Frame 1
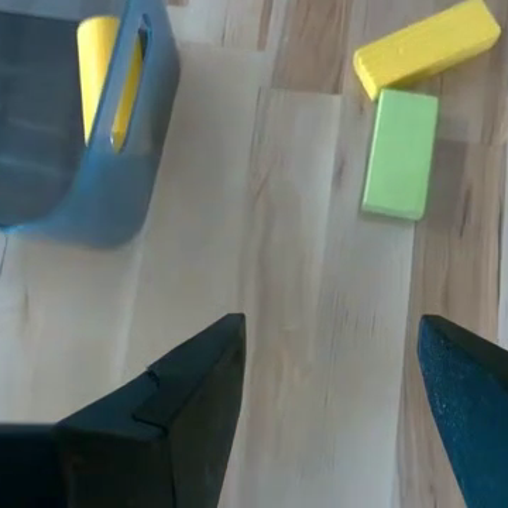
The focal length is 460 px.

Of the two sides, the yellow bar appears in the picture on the right.
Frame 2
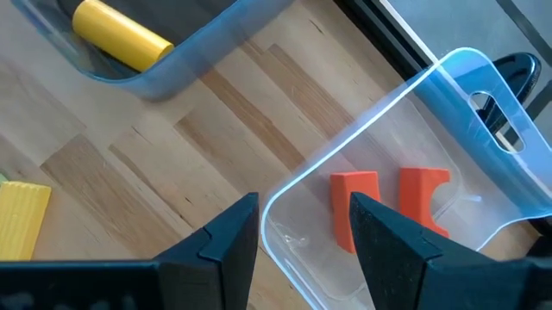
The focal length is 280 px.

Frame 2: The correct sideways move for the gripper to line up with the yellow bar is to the left.
